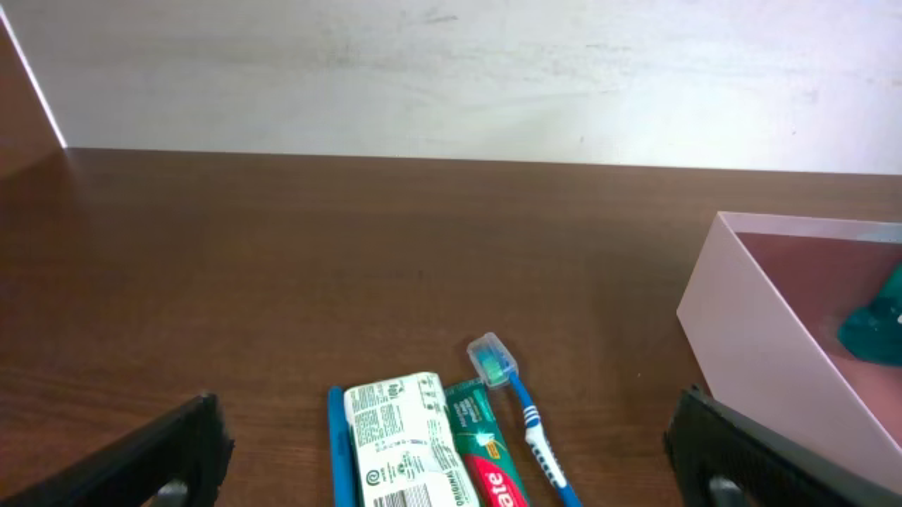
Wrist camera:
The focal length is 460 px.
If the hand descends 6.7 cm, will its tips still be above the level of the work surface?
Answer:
Yes.
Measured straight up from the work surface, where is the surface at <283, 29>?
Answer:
15.3 cm.
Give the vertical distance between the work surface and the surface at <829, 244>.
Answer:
8.0 cm.
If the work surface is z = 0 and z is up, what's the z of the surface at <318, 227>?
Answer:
0.0 cm.
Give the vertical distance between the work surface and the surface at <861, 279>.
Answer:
5.1 cm.
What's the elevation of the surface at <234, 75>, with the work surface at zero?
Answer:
10.0 cm.
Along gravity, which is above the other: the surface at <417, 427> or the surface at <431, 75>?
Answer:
The surface at <431, 75>.
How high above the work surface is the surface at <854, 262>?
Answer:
6.6 cm.
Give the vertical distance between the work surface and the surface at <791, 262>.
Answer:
6.4 cm.
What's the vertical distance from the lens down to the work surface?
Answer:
24.4 cm.
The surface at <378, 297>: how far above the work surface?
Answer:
0.0 cm.
